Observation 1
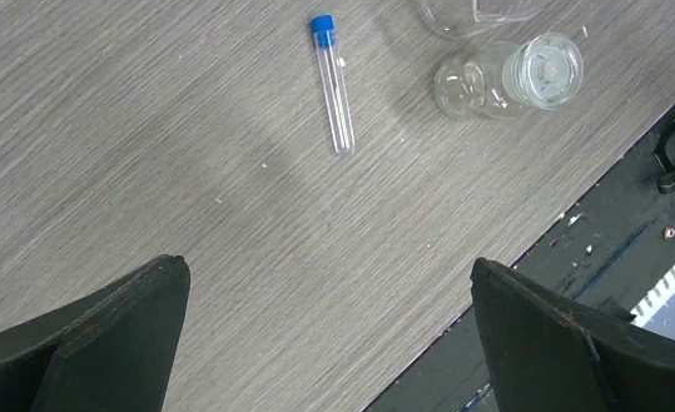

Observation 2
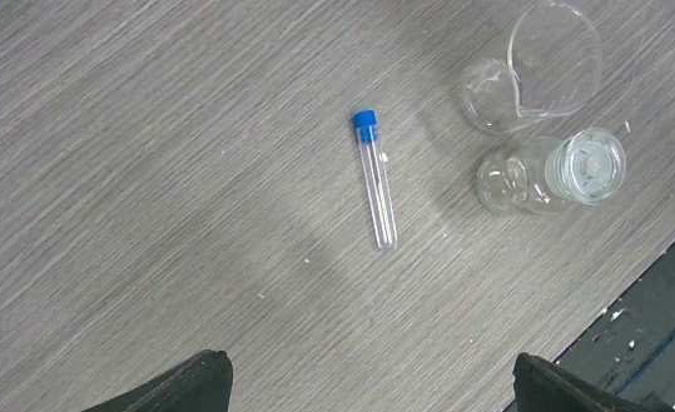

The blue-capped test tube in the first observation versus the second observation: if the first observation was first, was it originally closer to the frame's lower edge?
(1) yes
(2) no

2

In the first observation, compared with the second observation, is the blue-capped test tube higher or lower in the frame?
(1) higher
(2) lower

1

